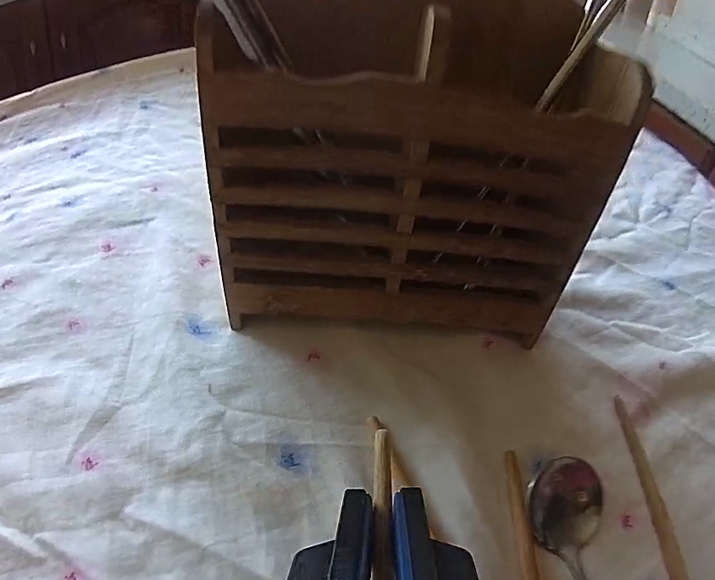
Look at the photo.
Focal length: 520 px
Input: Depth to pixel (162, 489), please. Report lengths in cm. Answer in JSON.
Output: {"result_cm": 16.8}
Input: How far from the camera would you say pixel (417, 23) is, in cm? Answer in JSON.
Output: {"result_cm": 19.0}
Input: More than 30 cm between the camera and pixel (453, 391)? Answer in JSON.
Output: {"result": false}
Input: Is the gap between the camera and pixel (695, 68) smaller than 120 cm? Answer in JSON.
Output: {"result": true}
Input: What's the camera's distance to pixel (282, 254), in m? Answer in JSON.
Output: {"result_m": 0.200}
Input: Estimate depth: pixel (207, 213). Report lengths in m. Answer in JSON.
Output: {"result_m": 0.284}
